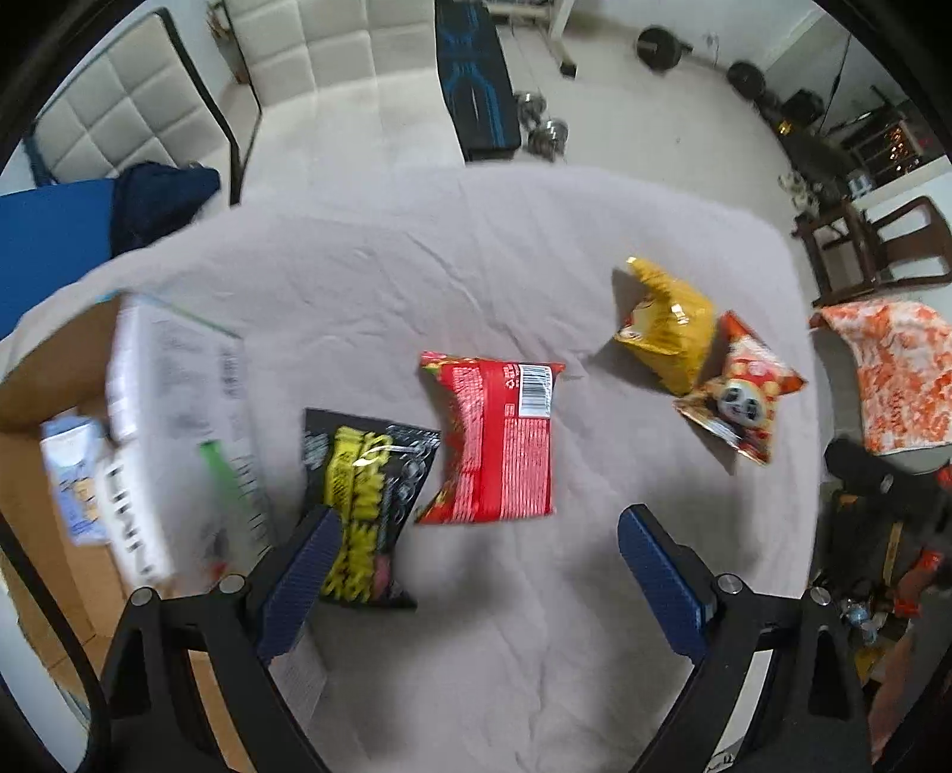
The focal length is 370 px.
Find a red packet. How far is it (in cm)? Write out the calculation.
Pixel: (497, 437)
Endpoints: (478, 523), (492, 360)
Span in pixels = sqrt((492 - 478)^2 + (523 - 360)^2) = 164 px
Actual span: about 8.8 cm
Distance from the camera = focal length * actual span / span in pixels = 370 * 8.8 / 164 = 19.9 cm
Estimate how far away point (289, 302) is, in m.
0.191
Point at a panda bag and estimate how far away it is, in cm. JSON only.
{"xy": [741, 387], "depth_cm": 19.4}
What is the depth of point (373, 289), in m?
0.196
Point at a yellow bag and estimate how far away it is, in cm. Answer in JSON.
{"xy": [670, 324], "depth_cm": 18.5}
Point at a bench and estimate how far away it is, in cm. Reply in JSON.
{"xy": [536, 654], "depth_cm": 20.9}
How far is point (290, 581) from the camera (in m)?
0.073
